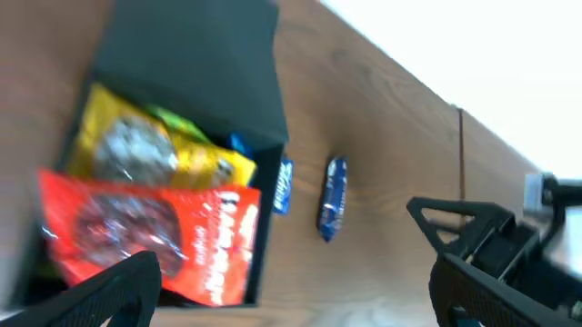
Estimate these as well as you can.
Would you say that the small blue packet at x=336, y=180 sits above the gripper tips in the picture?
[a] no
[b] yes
[b]
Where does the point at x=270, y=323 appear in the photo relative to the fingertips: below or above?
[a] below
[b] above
[a]
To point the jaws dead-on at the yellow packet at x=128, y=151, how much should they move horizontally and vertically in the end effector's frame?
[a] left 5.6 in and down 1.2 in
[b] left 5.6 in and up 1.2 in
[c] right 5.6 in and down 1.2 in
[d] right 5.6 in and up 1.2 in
[a]
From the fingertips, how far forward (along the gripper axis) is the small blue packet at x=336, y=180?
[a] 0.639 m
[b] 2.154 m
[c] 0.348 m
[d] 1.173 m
[c]
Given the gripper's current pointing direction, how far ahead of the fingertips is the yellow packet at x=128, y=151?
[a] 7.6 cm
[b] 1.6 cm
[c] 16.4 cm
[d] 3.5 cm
[c]
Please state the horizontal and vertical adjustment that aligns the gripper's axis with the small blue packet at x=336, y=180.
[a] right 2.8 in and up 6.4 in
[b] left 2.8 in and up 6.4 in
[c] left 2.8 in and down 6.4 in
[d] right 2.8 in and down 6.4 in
[d]
